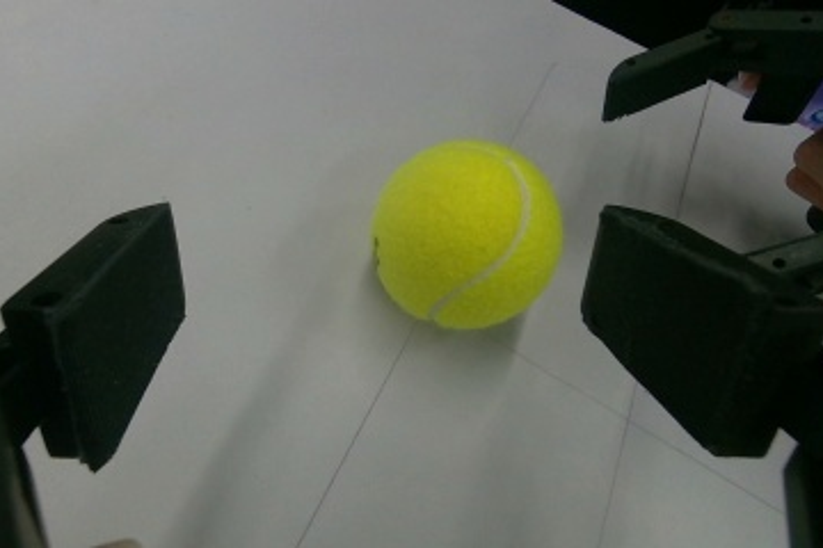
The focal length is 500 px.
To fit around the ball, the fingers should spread 2.4 in.
